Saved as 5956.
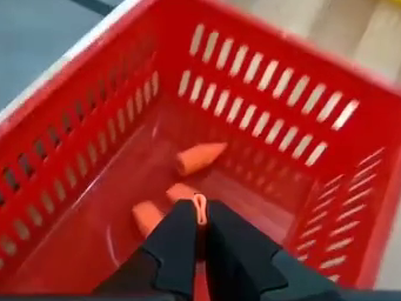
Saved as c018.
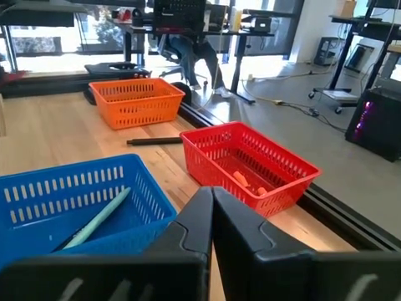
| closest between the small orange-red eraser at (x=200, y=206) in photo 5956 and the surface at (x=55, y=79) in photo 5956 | The small orange-red eraser at (x=200, y=206) in photo 5956 |
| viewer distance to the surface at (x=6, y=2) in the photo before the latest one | 55.8 inches |
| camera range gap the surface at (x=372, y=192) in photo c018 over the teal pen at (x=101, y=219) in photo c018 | 67.3 inches |
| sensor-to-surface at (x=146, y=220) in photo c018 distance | 11.0 inches |
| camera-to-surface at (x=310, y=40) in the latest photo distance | 200.2 inches |
